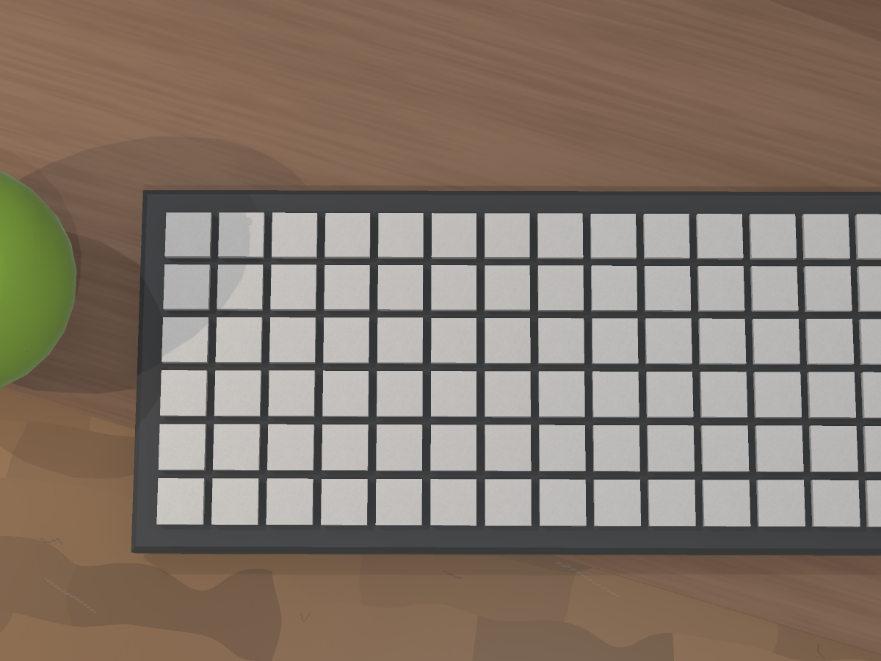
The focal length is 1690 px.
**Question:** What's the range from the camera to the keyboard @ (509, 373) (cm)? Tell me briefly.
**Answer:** Estimated at 59.5 centimetres.

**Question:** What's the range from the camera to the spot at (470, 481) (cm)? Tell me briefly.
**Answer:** Estimated at 58.8 centimetres.

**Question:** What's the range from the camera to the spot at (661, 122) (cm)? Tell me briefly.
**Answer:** Estimated at 62.7 centimetres.

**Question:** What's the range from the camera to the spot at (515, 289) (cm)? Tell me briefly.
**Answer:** Estimated at 60.0 centimetres.

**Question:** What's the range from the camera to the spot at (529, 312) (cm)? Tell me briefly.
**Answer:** Estimated at 60.1 centimetres.

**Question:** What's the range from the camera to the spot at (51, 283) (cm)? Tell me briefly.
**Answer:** Estimated at 56.4 centimetres.

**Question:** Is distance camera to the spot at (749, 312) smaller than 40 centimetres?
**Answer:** No.

